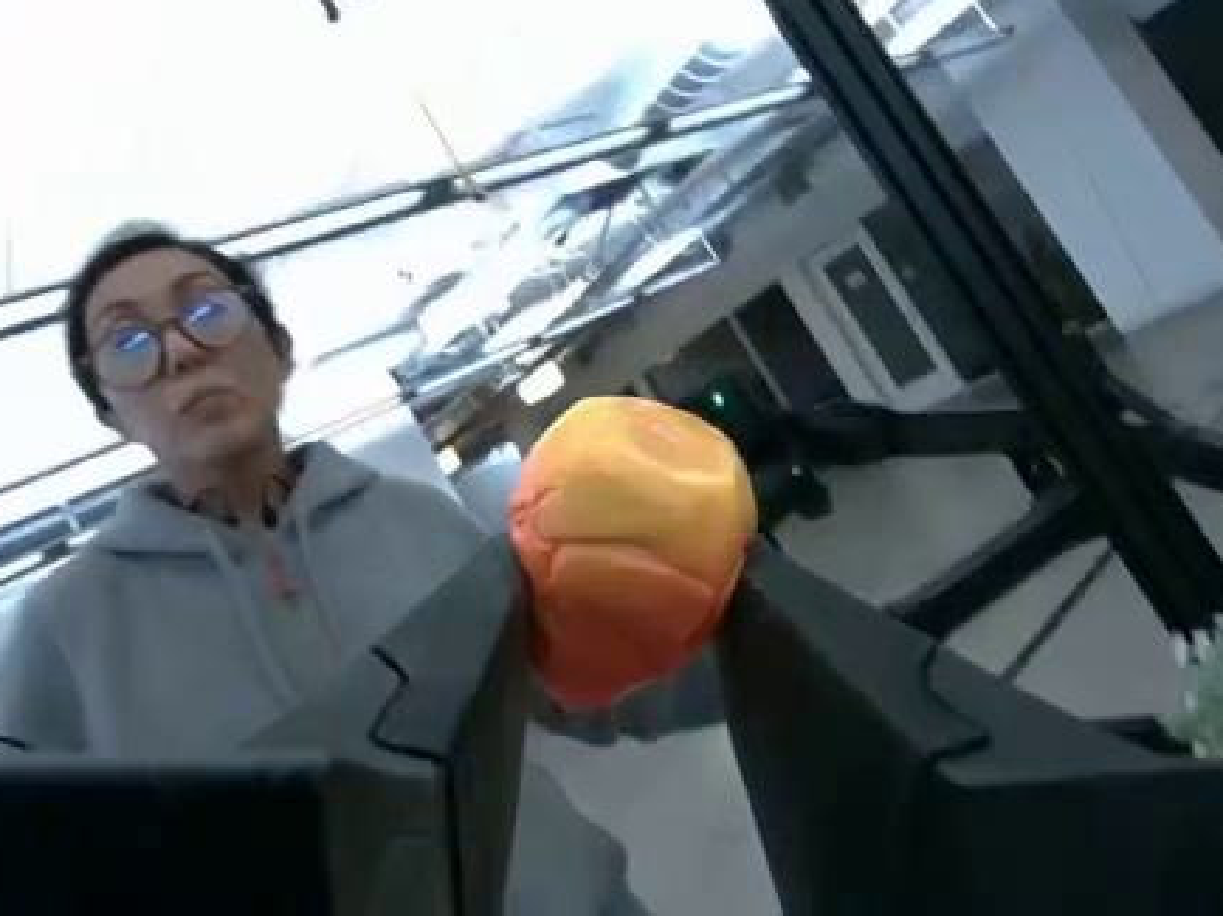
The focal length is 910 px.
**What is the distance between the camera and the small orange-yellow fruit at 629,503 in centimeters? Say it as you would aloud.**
nine centimetres

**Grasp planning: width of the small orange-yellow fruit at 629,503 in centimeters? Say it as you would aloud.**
two centimetres

